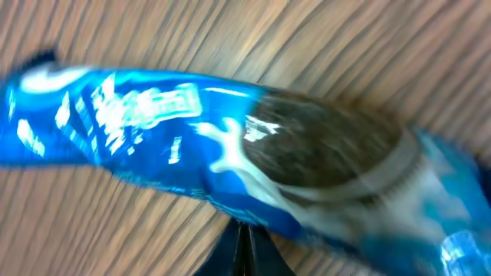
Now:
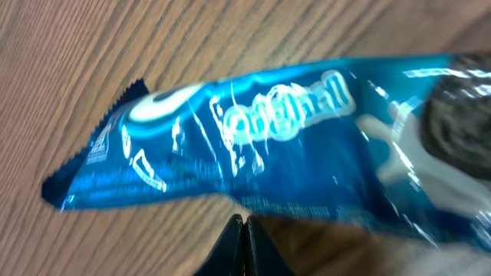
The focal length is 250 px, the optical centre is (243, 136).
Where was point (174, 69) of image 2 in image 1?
[75, 54]
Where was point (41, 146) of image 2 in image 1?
out of view
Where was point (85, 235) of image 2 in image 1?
[12, 238]
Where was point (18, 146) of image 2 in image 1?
out of view
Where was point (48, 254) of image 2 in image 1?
out of view
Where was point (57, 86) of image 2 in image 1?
out of view
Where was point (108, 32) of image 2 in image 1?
out of view
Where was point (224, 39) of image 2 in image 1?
[116, 20]
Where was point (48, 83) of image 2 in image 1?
out of view
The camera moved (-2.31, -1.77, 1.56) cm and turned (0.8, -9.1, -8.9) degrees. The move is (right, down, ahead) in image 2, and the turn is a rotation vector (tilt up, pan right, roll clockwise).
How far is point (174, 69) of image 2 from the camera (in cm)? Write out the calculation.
Match in image 1: (75, 54)
Lens distortion: small
Corrected for the turn = (75, 54) rotated by (-0.8, 9.1, 8.9) degrees = (141, 44)
Parallax in x = 141 - 174 = -33 px
Pixels from centre = 141 - 243 = -102 px
Depth = (focal length · move right - pixels from centre · move ahead) / parallax = (250 · (-2.31) - (-102) · 1.56) / (-33) = (-577.5 - (-159.12)) / (-33) = -418.38 / (-33) = 12.7 cm
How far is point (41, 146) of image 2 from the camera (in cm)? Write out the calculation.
Match in image 1: out of view, so can't triangulate
Depth by eye ≈ 16.4 cm
